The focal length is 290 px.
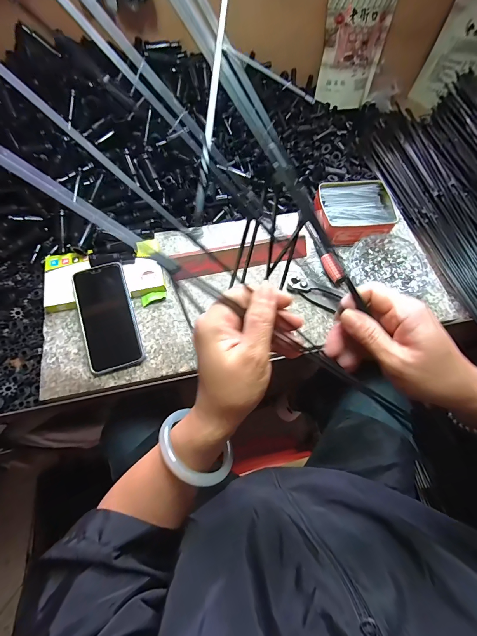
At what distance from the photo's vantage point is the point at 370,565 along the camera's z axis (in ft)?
0.795

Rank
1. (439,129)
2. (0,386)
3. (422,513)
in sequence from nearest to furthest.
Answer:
1. (422,513)
2. (0,386)
3. (439,129)

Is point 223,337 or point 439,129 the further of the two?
point 439,129

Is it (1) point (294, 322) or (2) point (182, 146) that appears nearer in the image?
(1) point (294, 322)

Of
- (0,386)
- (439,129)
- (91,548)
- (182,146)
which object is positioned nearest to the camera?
(91,548)

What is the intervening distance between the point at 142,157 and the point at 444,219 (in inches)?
22.22

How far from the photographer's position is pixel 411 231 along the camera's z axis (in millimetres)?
541

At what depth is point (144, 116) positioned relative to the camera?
518mm

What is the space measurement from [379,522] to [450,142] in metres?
0.709

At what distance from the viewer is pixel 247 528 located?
26.0 cm

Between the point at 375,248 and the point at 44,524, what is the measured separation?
4.090 ft

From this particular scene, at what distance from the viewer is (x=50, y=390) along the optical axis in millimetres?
407

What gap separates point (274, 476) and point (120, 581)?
252 millimetres

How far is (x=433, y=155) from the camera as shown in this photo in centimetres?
60.8

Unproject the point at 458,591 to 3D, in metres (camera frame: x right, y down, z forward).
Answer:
(0.156, 0.194, 0.209)

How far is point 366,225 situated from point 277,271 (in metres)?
0.170

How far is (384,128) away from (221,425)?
73.9cm

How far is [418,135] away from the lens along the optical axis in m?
0.626

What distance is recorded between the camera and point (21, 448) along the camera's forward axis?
686 mm

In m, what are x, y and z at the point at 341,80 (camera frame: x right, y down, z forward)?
(0.222, -0.512, 0.635)

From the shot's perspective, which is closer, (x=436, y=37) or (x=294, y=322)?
(x=294, y=322)

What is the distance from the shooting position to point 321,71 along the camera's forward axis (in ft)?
2.092

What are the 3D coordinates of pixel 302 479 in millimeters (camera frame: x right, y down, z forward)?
(90, 228, 415)
